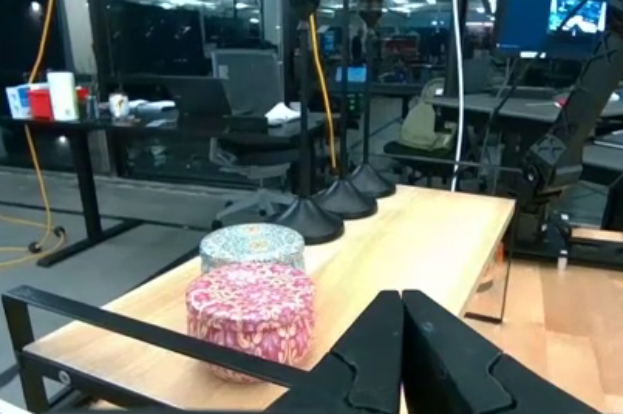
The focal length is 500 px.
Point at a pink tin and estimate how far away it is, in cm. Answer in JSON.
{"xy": [248, 302], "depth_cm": 23.1}
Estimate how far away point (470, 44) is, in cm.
160.4
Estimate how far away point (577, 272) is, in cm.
71.6
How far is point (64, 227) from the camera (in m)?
3.051
